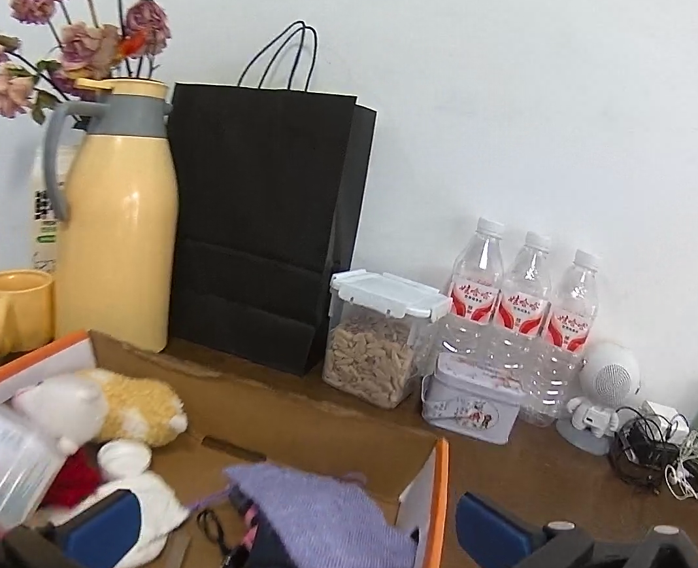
depth diff point (266,266) - point (96,543): 472 millimetres
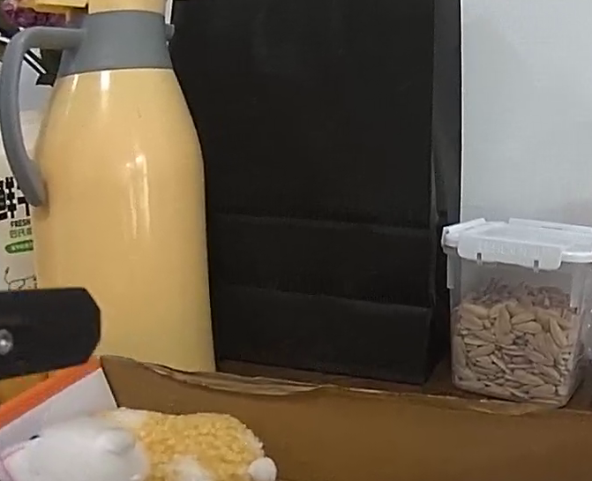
depth diff point (316,296) - point (591,462): 254 millimetres
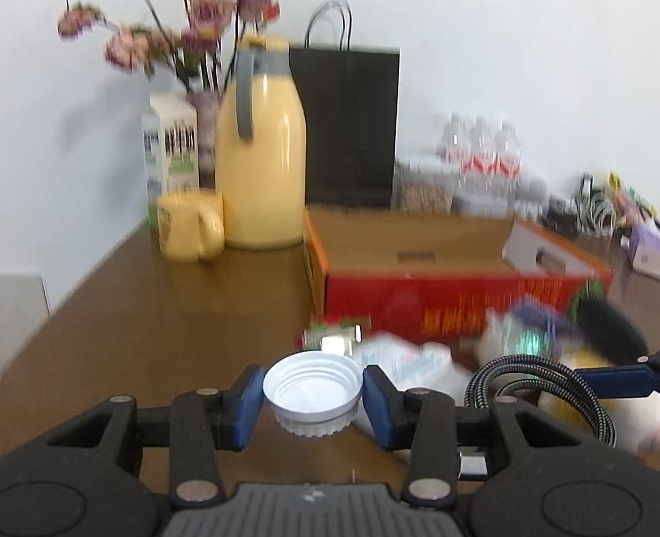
depth diff point (506,33) - point (331,415): 600 millimetres
